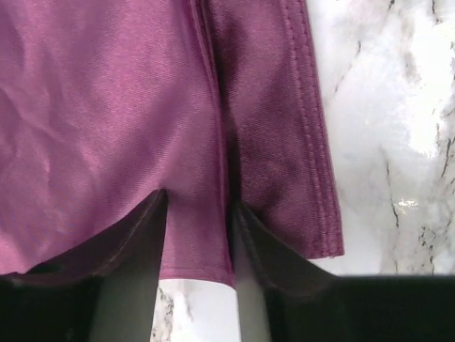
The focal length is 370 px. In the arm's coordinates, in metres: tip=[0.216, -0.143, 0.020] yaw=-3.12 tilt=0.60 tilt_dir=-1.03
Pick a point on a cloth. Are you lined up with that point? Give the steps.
Cloth: pixel (94, 69)
Spot straight below the gripper: (200, 205)
Offset right in the image ≈ -0.045 m
Offset up in the image ≈ 0.053 m
Image right, in the arm's axes = (cos(yaw), sin(yaw)) = (cos(-3.12), sin(-3.12)) = (-1.000, -0.022)
Image up, in the arm's axes = (-sin(yaw), cos(yaw)) = (0.022, -1.000)
Move = offset right · image right + offset up · image up = -0.045 · (-1.000, -0.022) + 0.053 · (0.022, -1.000) = (0.046, -0.052) m
New position = tip + move = (0.216, -0.143) + (0.046, -0.052) = (0.262, -0.195) m
Distance to move = √(0.046² + (-0.052)²) = 0.069 m
Lined up (within 0.02 m)? 0.069 ≥ 0.02, so no
